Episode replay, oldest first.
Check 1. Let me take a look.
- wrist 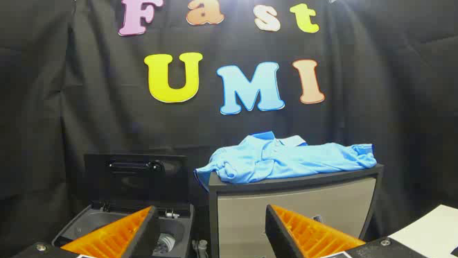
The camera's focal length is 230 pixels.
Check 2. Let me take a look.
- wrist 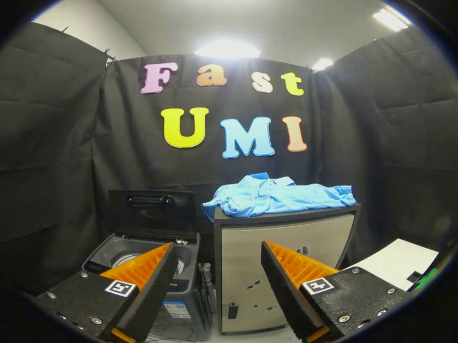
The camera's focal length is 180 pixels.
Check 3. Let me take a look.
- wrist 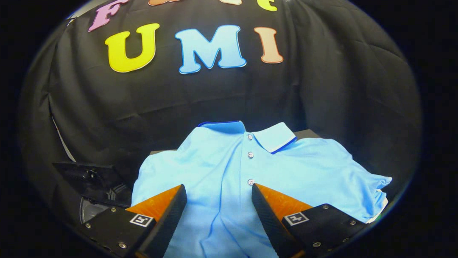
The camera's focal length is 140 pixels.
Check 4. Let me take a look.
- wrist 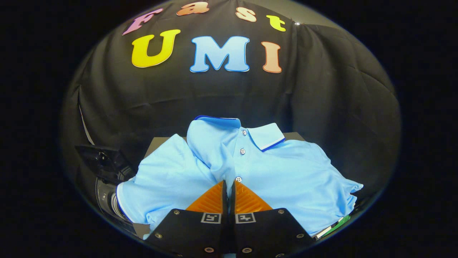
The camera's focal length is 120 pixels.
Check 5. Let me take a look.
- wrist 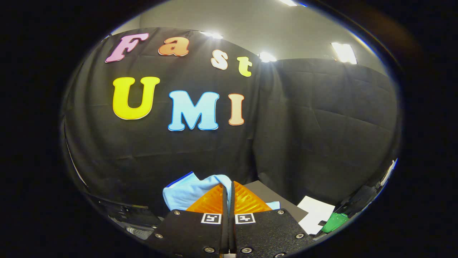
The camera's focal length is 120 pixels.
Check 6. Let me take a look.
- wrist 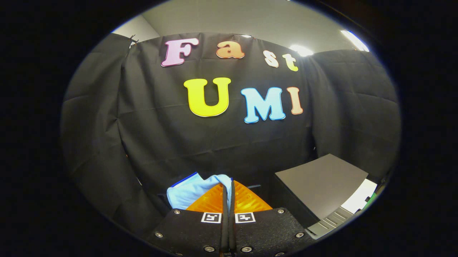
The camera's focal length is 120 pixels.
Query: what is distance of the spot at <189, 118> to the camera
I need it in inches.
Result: 28.3
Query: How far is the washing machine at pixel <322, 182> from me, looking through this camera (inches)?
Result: 10.9
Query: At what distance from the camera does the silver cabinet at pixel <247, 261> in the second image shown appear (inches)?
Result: 14.5
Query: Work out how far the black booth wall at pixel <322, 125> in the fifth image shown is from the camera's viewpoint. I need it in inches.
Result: 28.7
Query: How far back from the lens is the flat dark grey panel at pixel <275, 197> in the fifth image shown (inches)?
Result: 13.8
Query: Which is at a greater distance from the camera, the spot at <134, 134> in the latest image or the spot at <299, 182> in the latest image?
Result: spot at <134, 134> in the latest image
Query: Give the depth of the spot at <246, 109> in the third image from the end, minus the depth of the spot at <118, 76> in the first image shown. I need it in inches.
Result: -11.5
